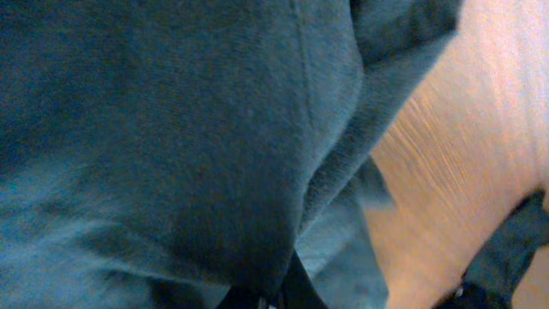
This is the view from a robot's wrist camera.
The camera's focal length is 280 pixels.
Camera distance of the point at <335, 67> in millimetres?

144 millimetres.

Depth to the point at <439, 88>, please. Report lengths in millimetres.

209 millimetres.

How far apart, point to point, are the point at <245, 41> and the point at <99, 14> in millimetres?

53 millimetres.

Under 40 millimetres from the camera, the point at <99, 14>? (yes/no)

No.

